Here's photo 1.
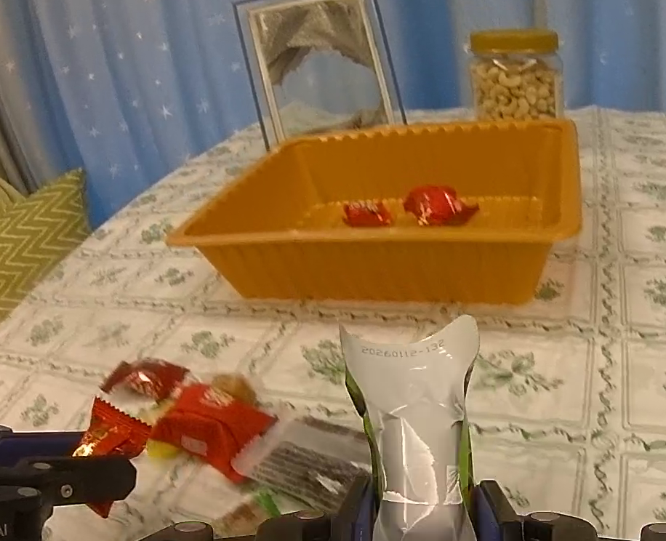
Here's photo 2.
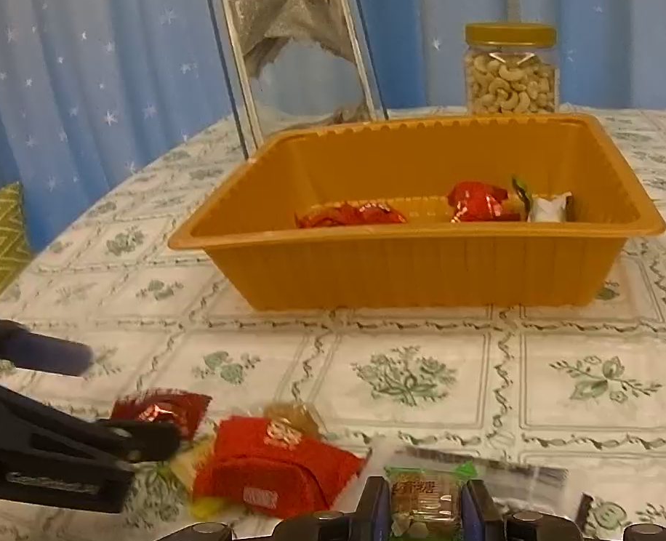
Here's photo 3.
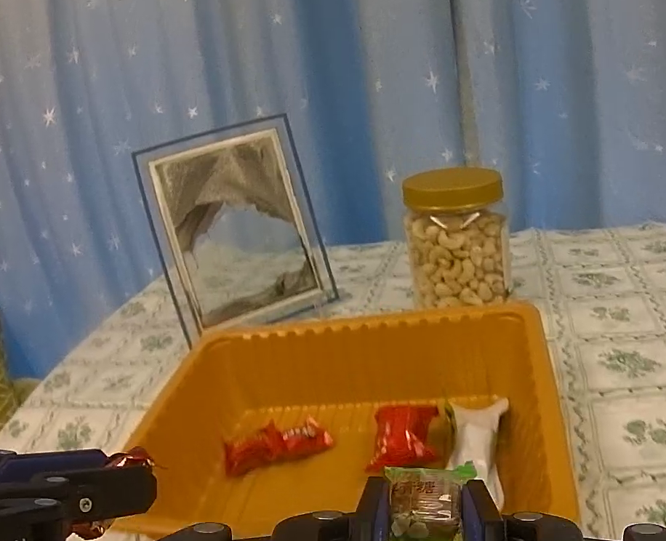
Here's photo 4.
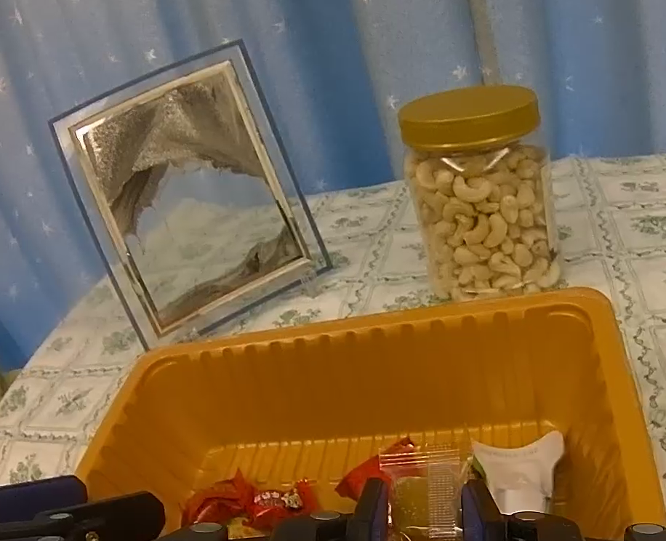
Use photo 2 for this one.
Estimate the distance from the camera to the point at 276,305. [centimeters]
34.1 centimeters
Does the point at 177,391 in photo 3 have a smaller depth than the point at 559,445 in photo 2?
no
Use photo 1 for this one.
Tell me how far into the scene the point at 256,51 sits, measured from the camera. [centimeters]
60.9 centimeters
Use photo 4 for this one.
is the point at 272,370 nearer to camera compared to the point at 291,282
yes
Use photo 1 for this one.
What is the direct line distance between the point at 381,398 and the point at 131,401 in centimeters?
24.4 centimeters
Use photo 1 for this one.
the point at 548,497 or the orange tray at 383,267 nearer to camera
the point at 548,497
